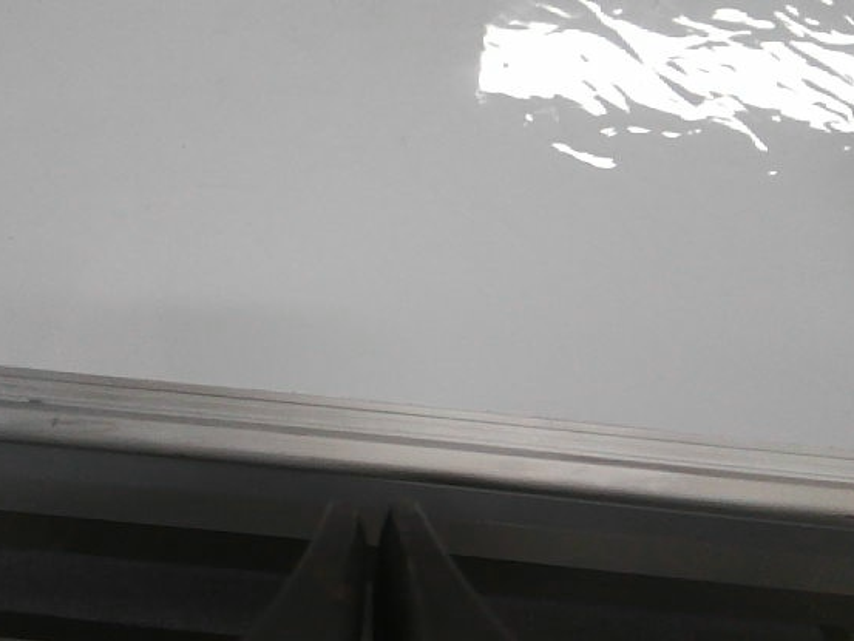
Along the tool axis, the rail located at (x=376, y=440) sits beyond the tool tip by 82 millimeters.
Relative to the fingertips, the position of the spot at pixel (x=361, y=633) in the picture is lower.
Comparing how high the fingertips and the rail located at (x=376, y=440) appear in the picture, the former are lower.
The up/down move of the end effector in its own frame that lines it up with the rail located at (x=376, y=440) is 24 millimeters down.
